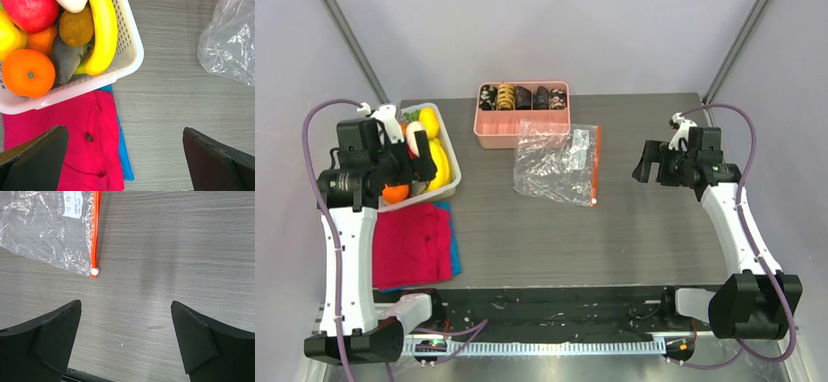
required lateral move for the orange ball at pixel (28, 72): left
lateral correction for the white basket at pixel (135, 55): right 1.5 centimetres
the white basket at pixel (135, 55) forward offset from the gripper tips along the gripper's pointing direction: 20.3 centimetres
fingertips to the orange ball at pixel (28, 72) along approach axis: 13.9 centimetres
